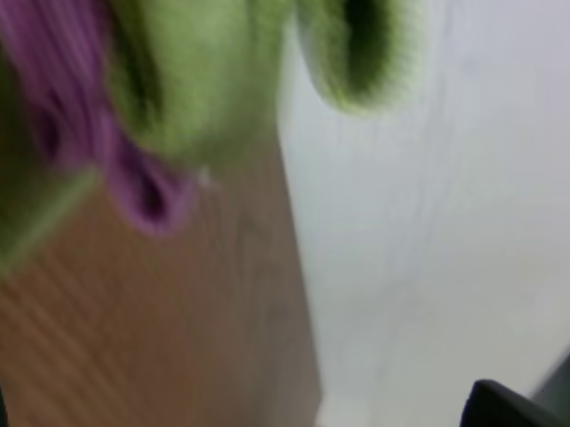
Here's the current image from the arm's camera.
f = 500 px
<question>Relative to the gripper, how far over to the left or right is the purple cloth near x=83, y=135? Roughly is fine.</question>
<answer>I need to move sideways to line up with the purple cloth near x=83, y=135, and the move is 3 cm left.</answer>
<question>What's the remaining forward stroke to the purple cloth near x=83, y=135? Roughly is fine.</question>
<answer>In the pointing direction, the distance still to close between the jaws and the purple cloth near x=83, y=135 is 4 cm.</answer>
